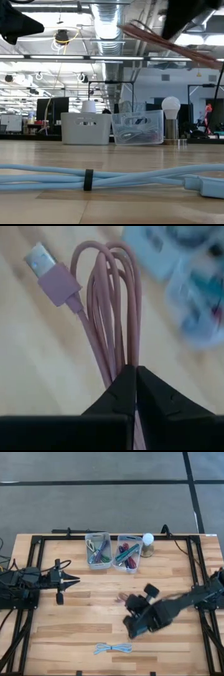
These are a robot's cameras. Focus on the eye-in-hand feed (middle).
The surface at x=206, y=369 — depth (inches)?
13.0 in
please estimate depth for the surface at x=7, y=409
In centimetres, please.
24.4 cm
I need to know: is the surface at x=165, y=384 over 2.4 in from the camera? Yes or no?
yes
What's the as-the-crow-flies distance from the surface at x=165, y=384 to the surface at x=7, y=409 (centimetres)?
22.9 cm
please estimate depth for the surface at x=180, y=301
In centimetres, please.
35.8 cm
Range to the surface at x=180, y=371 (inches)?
12.5 in
